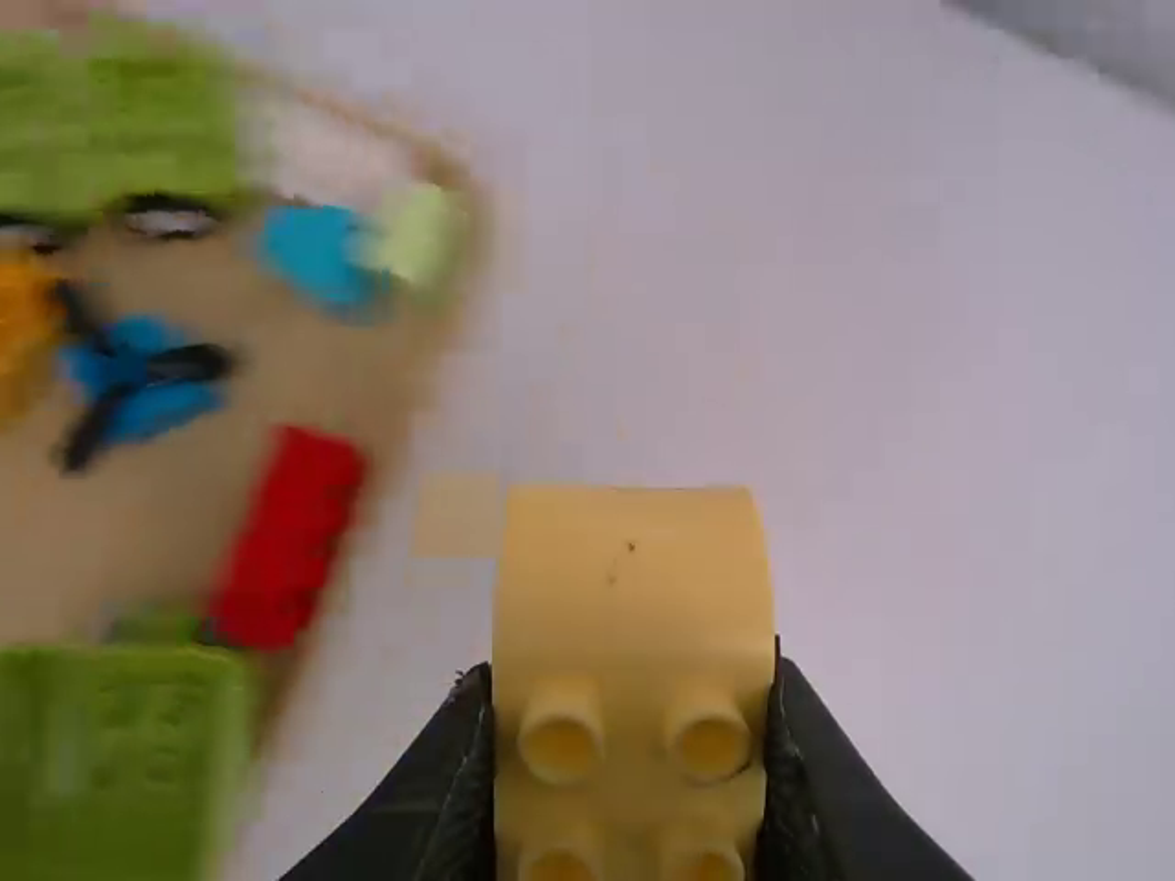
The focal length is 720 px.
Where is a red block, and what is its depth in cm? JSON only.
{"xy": [289, 531], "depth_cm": 21.9}
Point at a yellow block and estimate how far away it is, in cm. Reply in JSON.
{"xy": [636, 588], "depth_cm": 8.1}
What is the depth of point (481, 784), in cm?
7.1
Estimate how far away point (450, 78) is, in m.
0.269
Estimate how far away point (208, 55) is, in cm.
24.0
